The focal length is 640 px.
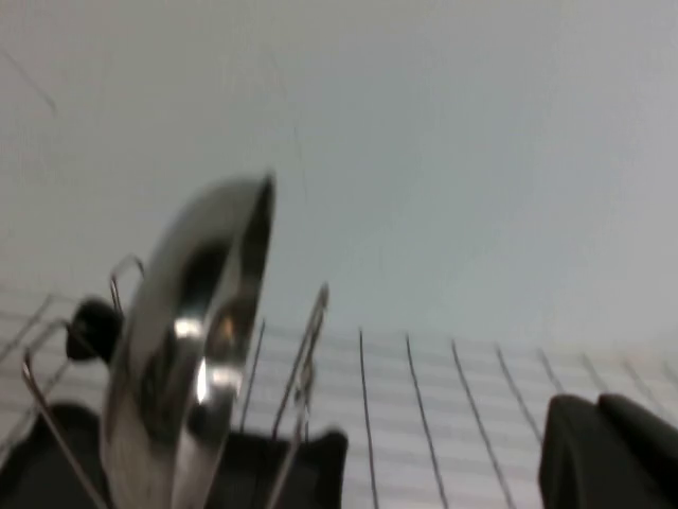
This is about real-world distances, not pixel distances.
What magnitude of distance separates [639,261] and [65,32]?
52.2 cm

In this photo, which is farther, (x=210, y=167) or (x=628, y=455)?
(x=210, y=167)

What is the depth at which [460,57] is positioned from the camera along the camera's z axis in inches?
19.75

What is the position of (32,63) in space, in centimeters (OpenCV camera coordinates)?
(-23.1, -15.6, 49.1)

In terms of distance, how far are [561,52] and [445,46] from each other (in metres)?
0.092

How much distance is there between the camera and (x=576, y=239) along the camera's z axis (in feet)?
1.908

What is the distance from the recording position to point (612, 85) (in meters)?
0.517

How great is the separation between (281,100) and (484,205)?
7.72 inches

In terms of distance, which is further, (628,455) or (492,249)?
(492,249)

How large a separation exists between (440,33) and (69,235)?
1.158 ft

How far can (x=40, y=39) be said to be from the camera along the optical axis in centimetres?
48.4

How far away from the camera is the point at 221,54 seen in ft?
1.616

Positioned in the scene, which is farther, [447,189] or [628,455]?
[447,189]

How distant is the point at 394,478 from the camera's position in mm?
492

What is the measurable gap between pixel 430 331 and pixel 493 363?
92mm

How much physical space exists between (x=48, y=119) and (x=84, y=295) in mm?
166

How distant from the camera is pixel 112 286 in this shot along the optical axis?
1.960 feet

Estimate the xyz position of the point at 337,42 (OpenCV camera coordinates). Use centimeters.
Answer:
(0.0, -17.2, 49.2)

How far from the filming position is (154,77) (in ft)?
1.637

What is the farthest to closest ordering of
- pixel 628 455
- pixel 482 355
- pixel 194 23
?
pixel 482 355 > pixel 194 23 > pixel 628 455

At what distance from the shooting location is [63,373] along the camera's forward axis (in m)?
0.517

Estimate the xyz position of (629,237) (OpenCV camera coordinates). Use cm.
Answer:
(26.3, -2.8, 58.3)

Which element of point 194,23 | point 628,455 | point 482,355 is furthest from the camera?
point 482,355
